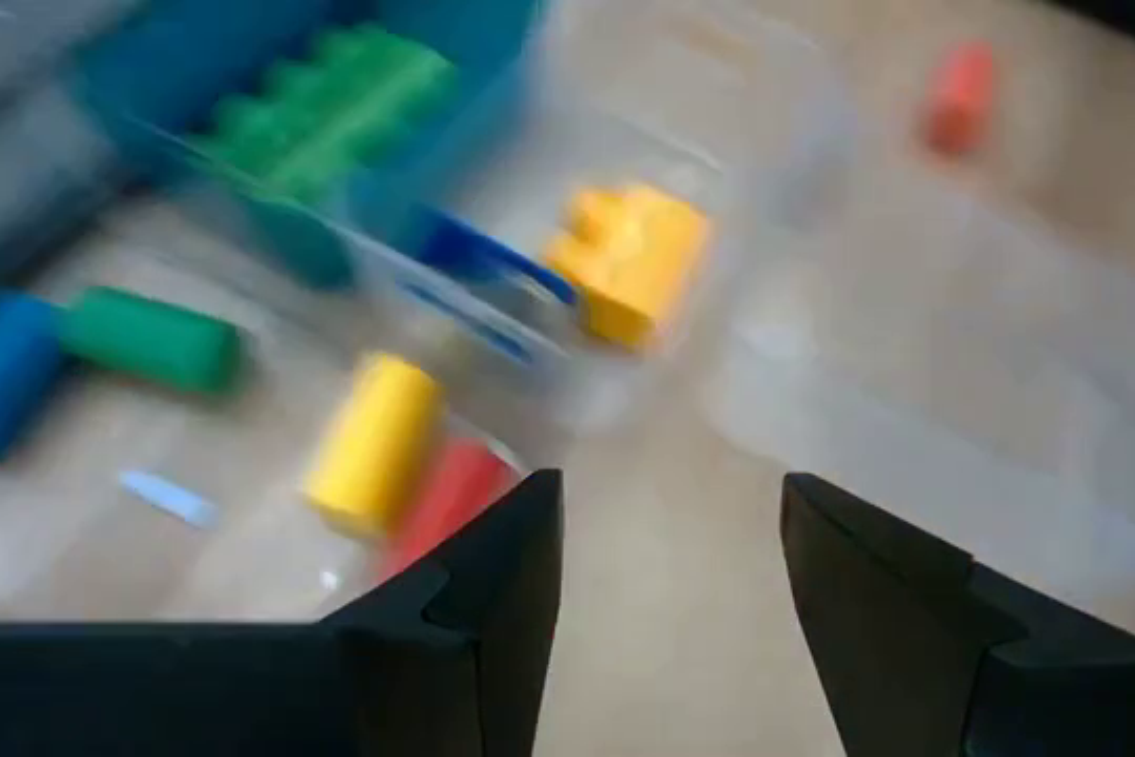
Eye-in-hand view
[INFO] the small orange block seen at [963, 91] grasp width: 0.03 meters.
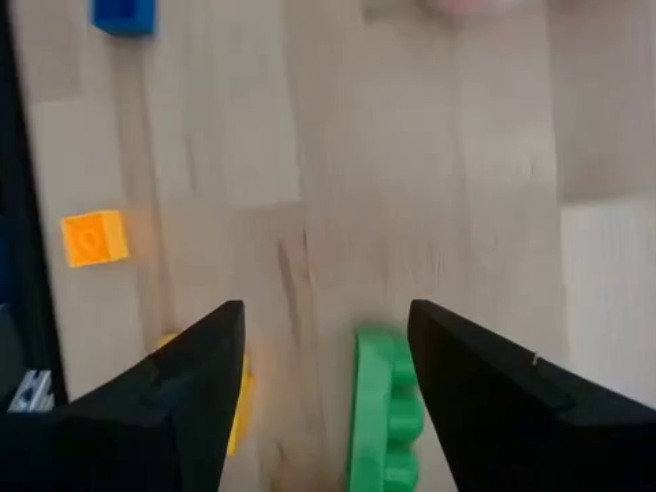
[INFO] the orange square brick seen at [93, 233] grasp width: 0.04 meters.
